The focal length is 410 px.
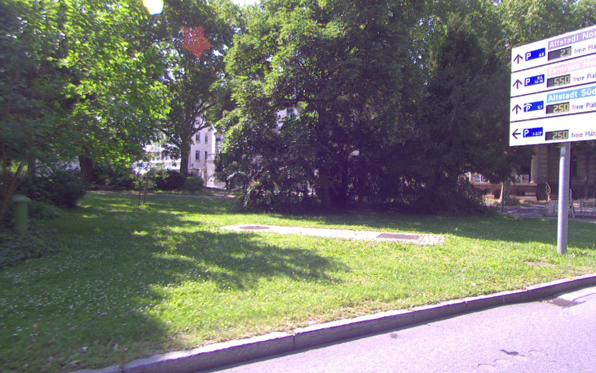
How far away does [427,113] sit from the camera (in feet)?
55.8

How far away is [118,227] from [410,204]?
13959 millimetres

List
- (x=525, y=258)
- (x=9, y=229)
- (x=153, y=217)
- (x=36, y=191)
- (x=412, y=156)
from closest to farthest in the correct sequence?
(x=9, y=229) < (x=525, y=258) < (x=153, y=217) < (x=36, y=191) < (x=412, y=156)

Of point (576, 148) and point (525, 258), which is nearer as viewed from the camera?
point (525, 258)

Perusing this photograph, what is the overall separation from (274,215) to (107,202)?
8023 mm

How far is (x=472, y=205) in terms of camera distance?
1983 centimetres

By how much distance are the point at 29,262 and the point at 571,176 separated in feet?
170

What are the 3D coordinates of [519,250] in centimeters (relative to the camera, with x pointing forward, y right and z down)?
(878, 483, 135)

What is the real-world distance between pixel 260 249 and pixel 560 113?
737 cm

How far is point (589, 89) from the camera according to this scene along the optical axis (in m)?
8.73

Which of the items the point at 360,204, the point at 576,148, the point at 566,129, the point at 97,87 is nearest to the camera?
the point at 566,129

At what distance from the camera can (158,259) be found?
21.0ft

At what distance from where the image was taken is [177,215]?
46.1 ft

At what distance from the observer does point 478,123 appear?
55.4 feet

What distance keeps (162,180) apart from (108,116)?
26.3 meters

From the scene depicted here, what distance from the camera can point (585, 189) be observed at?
43.7 m

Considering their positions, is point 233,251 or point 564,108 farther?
point 564,108

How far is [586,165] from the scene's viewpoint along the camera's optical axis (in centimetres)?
4371

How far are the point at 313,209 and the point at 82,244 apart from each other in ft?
38.9

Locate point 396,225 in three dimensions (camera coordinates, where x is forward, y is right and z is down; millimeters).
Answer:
(12521, 3032, 1147)

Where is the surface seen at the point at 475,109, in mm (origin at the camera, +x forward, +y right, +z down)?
(15577, 6843, -2827)

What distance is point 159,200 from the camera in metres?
20.4

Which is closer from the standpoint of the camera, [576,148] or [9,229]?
[9,229]
